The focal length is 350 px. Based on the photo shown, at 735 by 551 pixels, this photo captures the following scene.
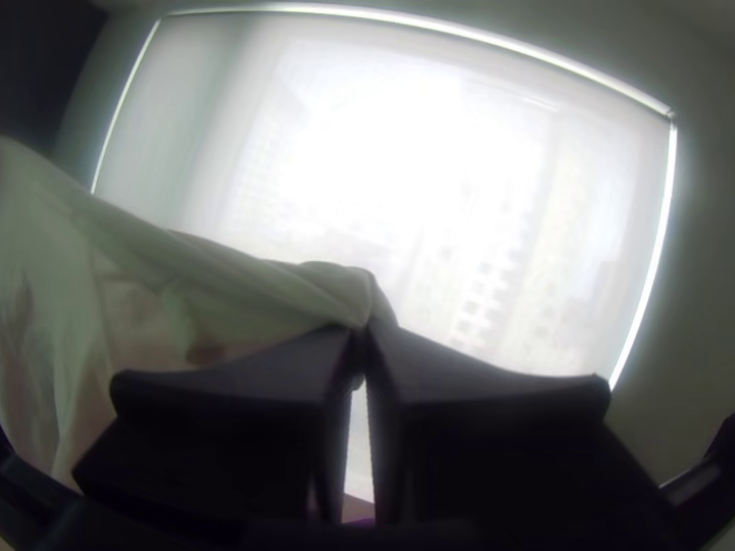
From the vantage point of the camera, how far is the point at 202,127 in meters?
0.755

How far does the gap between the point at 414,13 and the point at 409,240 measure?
0.522 meters

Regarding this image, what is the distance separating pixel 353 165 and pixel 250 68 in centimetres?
38.5

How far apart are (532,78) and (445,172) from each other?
290 millimetres

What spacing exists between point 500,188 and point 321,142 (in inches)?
14.88

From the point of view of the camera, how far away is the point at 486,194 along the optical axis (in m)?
0.629

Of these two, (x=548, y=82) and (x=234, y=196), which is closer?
(x=548, y=82)

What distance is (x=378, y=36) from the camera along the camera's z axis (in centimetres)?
64.7

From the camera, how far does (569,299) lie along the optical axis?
1.992ft

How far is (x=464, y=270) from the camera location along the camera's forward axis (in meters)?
0.649

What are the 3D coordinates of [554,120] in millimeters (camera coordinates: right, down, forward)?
(383, -301, 585)

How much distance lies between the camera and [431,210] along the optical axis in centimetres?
65.4

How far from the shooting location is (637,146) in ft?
1.784

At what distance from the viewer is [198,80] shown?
75.2 cm

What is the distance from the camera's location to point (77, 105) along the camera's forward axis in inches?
34.28

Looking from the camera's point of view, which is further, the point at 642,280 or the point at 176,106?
the point at 176,106

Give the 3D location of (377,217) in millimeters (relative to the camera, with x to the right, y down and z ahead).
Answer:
(19, -112, 677)

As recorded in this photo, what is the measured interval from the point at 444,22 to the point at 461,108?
0.733 ft

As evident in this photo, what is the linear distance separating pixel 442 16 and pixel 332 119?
0.355 metres

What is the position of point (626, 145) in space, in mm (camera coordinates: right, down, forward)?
(549, -254, 551)
